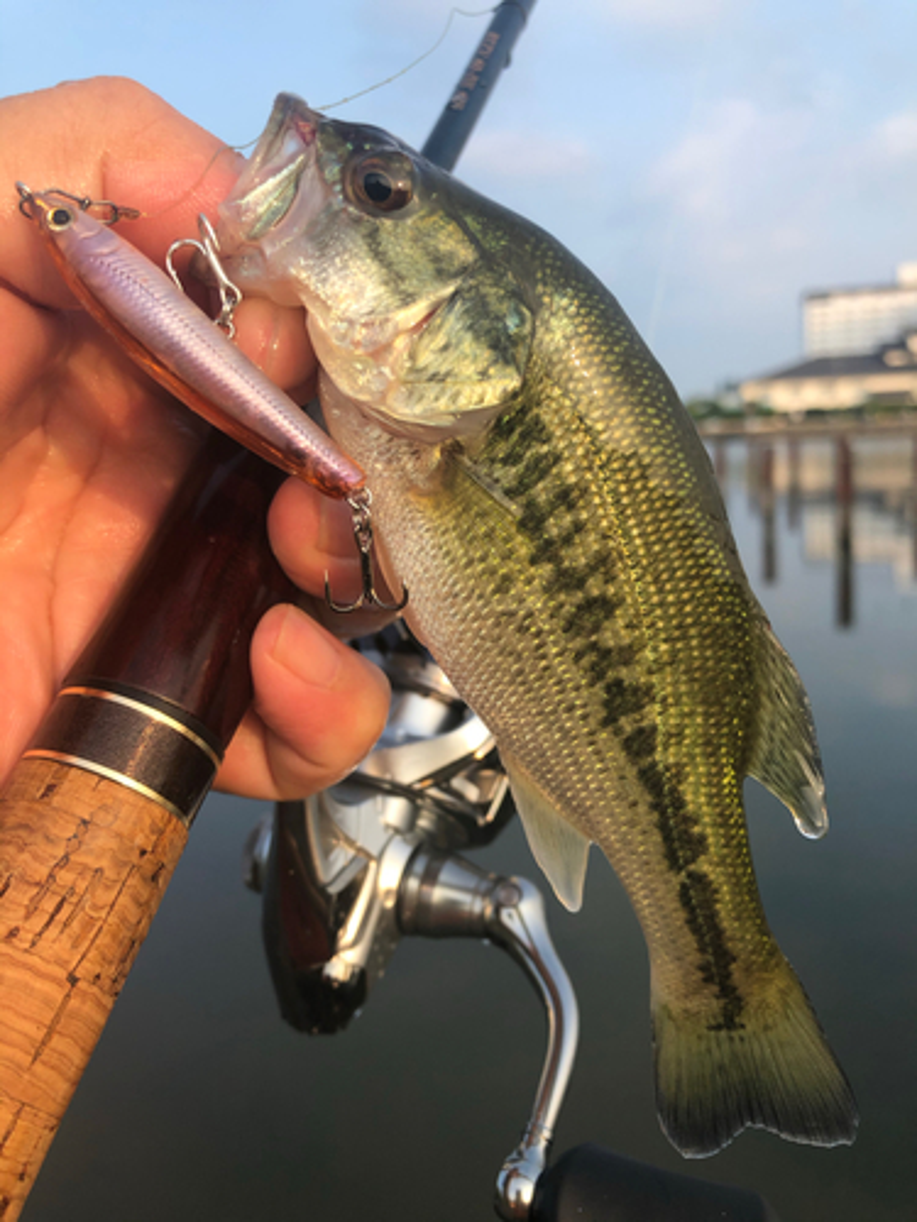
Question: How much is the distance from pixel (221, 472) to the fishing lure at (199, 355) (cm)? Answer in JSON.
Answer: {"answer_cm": 4.2}

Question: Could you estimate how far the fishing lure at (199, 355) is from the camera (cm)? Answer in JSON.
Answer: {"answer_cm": 13.9}

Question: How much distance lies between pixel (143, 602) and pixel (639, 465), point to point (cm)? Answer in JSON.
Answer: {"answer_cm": 8.0}

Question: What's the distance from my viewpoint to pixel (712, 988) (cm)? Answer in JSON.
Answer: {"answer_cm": 17.9}

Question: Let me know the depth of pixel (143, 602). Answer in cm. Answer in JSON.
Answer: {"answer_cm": 16.1}

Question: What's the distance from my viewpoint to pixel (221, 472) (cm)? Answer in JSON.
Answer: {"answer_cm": 18.0}

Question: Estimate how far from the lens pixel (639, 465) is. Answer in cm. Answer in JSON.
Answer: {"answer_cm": 16.6}

